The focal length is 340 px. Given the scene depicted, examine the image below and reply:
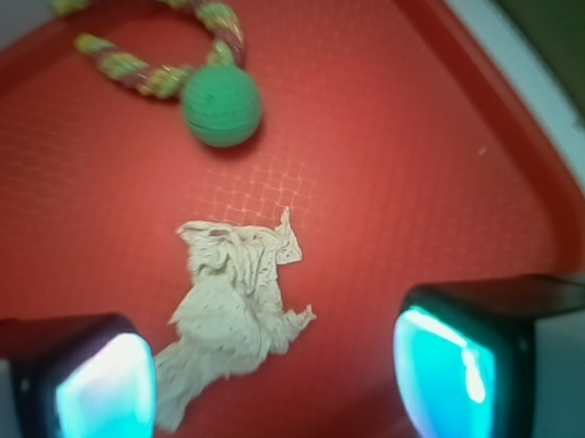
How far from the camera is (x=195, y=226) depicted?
0.558 ft

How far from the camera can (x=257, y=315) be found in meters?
0.159

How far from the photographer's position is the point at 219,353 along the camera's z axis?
0.494ft

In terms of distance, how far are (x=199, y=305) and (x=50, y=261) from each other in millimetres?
99

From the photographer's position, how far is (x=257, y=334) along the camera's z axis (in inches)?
5.98

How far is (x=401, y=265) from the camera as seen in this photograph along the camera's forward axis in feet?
0.596

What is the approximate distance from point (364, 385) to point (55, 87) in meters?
0.251

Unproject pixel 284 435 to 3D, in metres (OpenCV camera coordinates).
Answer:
(-0.004, 0.112, 0.169)

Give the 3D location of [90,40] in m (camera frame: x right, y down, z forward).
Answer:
(-0.121, -0.108, 0.187)

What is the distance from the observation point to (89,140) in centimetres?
18.9

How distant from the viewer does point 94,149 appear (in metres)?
0.188

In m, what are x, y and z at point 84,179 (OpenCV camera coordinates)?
(-0.120, -0.023, 0.186)

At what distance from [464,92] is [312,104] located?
0.294 feet

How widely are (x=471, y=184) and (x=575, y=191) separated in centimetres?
5.5

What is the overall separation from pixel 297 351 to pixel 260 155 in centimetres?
10.8

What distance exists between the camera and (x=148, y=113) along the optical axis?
0.628ft

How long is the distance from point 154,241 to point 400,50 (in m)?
0.182

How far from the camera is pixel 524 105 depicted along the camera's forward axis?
179 millimetres
